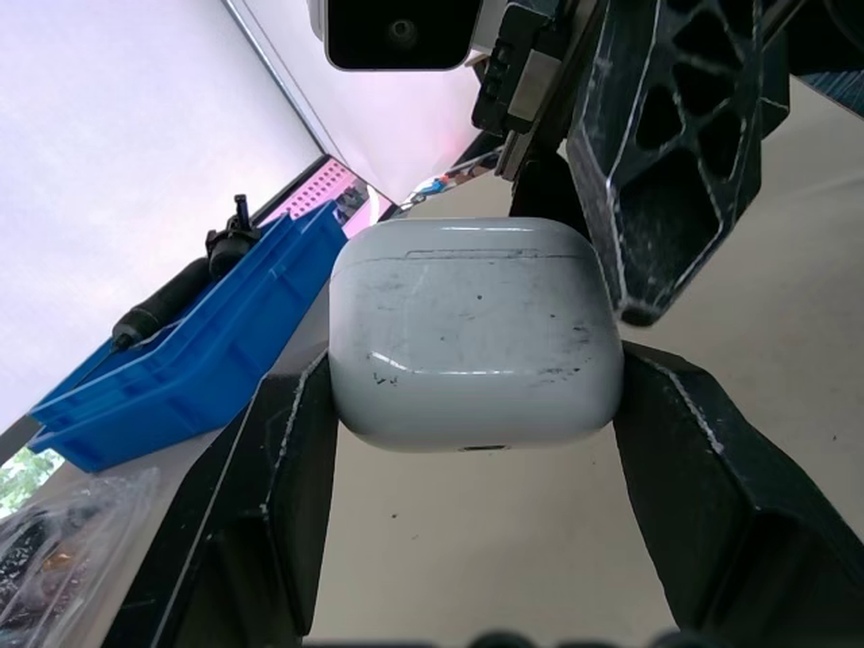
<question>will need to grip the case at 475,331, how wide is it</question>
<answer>About 1.9 inches</answer>
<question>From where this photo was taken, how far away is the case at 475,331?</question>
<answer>About 3.3 inches</answer>
